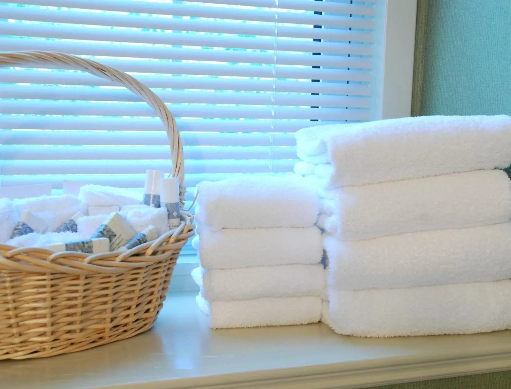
Q: Looking at the picture, what's the actual width of the stack of folded white towel at (258, 252)? In millimeters, please. No need to be exact.
A: 182
Q: The white washcloth at (258, 247) — real length? In millimeters, please. No need to be exact.
A: 186
Q: In this picture, how far from the camera is the white washcloth at (258, 247)? In millimeters, please. No need to be exact.
A: 1051
